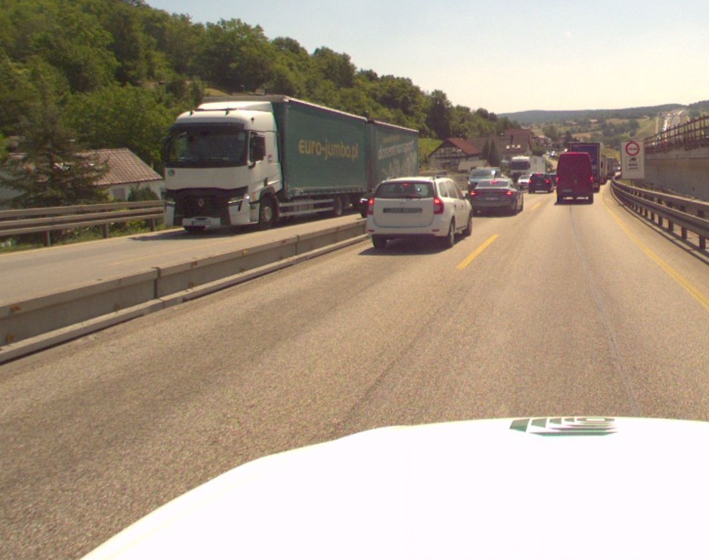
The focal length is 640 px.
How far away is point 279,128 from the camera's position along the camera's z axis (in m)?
21.1

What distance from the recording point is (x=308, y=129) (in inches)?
896

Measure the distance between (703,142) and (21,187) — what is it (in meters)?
43.9

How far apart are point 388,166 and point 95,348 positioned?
24.9m

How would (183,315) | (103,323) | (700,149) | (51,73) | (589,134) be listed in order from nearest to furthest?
(103,323) < (183,315) < (700,149) < (589,134) < (51,73)

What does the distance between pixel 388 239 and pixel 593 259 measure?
4.39 meters

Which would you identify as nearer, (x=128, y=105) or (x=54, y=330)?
(x=54, y=330)

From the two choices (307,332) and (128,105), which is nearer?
(307,332)

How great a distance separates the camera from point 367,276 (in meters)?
10.4

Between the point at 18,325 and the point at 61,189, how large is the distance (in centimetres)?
4762

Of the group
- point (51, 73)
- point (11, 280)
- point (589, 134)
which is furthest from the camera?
point (51, 73)

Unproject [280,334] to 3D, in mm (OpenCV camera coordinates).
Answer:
(-625, 495, 6993)

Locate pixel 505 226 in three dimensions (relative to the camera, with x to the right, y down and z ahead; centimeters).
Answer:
(438, -143, 1852)

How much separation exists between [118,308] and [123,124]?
242ft

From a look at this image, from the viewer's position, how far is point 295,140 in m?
21.9

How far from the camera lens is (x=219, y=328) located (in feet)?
24.3

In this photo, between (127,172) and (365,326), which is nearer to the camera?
(365,326)

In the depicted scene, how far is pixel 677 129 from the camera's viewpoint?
1441 inches

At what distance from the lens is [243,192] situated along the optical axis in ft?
66.1

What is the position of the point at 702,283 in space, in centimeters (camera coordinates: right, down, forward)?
(465, 16, 796)

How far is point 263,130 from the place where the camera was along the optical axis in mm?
20207

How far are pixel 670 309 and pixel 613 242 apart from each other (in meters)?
6.99

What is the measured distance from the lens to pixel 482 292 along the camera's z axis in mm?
8467
